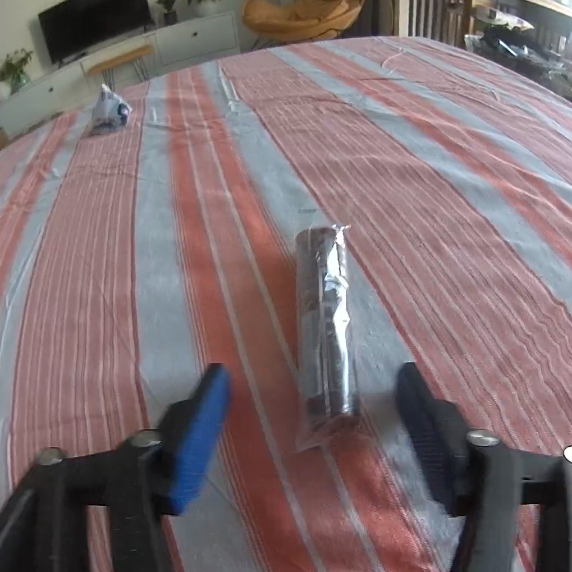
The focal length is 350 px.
Question: please estimate depth for the long dark foil-wrapped roll
Answer: 4.3 inches

Question: More than 1.4 inches wide: is that true of the long dark foil-wrapped roll? Return a boolean.
Answer: False

